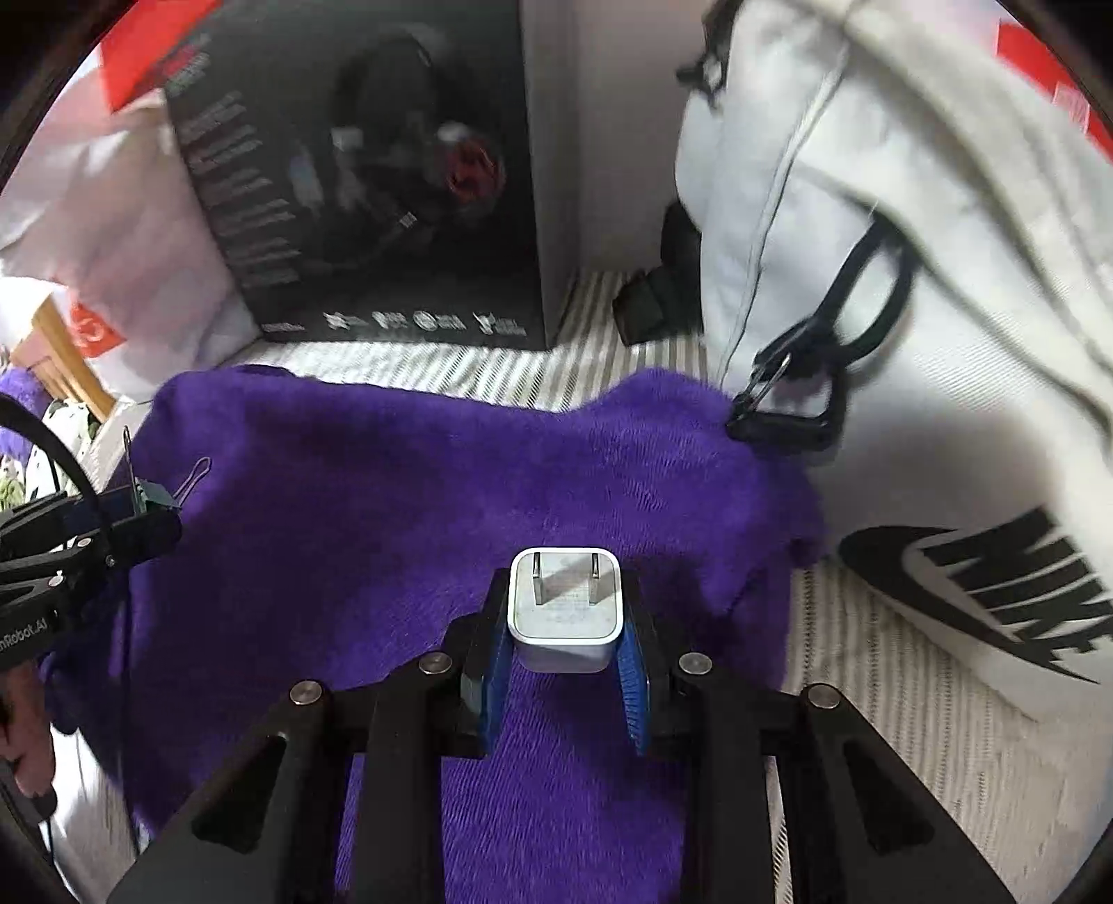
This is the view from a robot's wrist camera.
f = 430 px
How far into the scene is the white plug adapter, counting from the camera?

9.8 cm.

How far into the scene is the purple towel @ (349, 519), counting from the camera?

15.9 cm.

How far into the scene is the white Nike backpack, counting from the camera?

6.7 cm.

